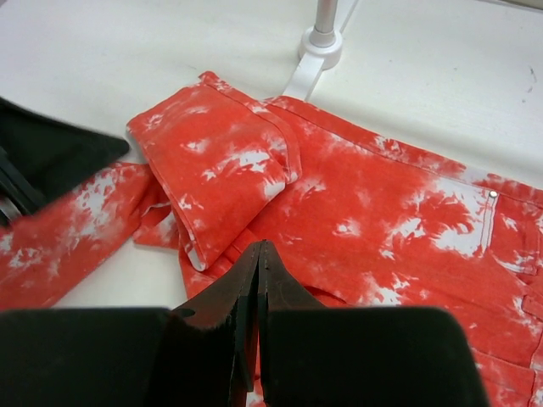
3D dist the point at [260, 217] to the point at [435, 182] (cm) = 19.8
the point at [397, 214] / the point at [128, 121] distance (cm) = 36.1
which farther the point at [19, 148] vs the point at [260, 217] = point at [260, 217]
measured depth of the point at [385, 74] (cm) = 45.0
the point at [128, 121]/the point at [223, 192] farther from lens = point at [128, 121]
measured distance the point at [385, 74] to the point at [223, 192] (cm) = 29.6
